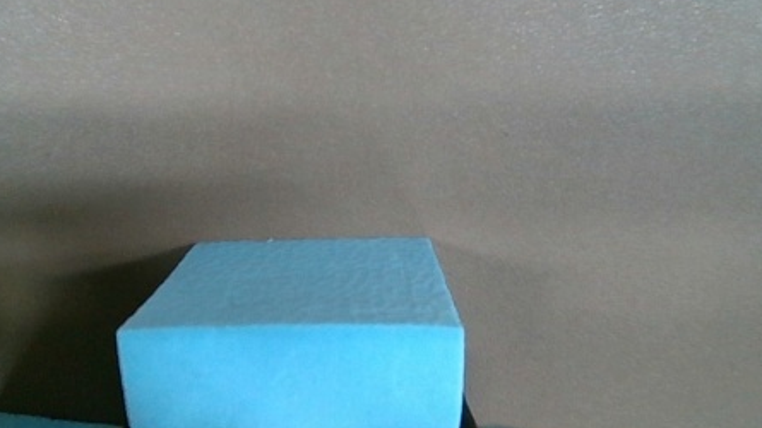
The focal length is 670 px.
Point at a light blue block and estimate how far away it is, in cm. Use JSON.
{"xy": [293, 367], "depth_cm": 10.6}
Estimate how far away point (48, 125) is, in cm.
16.4
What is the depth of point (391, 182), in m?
0.17
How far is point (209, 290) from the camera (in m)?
0.12
